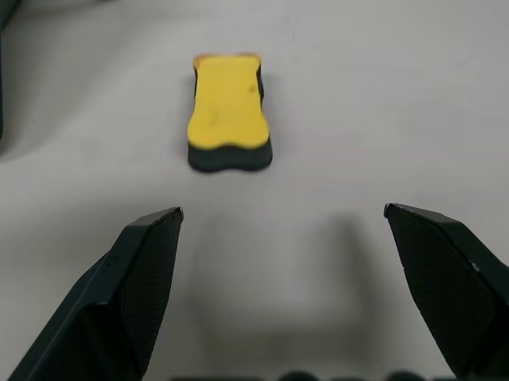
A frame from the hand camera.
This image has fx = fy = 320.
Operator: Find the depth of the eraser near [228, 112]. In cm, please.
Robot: Estimated at 14.6 cm.
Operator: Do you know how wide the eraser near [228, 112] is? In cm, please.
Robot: Something like 3.3 cm.
